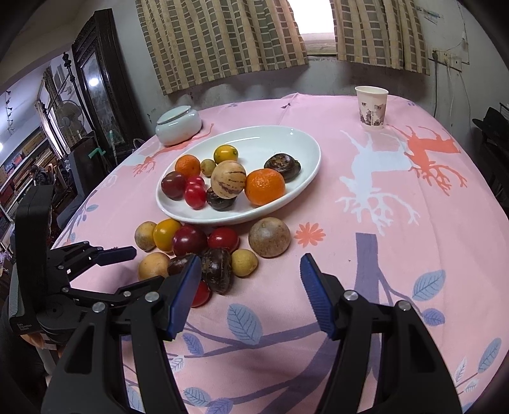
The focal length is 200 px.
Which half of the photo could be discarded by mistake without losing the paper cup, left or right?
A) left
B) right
A) left

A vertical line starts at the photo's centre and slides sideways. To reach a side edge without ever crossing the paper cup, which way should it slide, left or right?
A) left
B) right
A) left

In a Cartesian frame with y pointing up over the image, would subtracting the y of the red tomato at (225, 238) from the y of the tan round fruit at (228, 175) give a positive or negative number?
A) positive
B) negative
A) positive

